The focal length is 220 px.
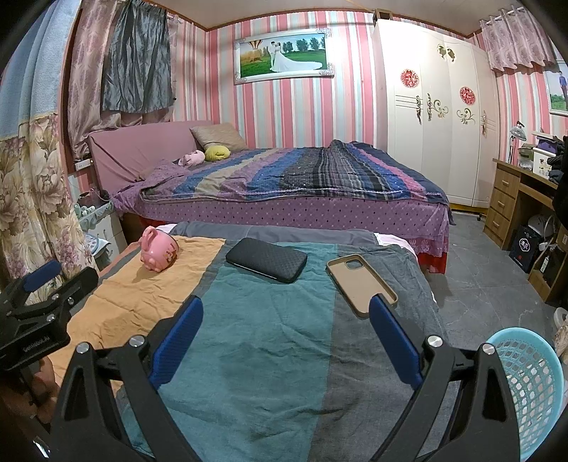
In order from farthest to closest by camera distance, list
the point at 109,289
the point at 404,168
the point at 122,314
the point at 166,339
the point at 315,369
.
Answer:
the point at 404,168 → the point at 109,289 → the point at 122,314 → the point at 315,369 → the point at 166,339

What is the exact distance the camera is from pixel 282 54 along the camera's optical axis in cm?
219.5

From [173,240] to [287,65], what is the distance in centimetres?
288.5

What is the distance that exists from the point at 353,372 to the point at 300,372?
0.212 feet

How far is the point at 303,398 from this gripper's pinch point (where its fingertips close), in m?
0.161

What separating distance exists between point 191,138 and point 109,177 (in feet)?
4.276

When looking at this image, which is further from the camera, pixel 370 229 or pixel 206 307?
pixel 370 229

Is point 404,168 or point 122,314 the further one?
point 404,168

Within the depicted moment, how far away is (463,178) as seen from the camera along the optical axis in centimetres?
181.9

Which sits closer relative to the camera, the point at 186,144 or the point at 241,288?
the point at 241,288

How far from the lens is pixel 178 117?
2.172 meters

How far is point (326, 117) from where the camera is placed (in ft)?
8.219

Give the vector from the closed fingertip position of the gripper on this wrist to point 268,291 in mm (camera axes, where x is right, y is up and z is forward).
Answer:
(-29, -63, 238)

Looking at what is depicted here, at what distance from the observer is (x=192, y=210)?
1.102 metres

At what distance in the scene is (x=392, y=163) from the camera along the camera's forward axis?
4.724ft

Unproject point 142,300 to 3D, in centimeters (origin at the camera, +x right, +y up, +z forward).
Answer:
(-26.6, -12.5, 33.4)

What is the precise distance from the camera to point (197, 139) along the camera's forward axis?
7.752ft

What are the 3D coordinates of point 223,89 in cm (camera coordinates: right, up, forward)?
(-87.7, 205.9, 256.2)

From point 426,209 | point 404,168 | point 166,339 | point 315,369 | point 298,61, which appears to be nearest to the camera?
point 166,339

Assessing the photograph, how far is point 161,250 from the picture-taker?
0.410 metres

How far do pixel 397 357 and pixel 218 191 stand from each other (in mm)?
1104

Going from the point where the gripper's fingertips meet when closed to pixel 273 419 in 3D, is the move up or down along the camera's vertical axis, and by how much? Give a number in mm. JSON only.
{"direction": "down", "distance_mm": 159}

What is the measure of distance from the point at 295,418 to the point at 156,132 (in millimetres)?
2391

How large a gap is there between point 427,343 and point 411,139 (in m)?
2.417

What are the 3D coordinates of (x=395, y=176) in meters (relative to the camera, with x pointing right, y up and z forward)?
(0.565, 0.291, 0.991)

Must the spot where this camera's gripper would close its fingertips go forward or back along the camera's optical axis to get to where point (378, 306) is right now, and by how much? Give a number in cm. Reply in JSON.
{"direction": "back", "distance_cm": 3.4}

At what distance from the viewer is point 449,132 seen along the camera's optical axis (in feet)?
5.490
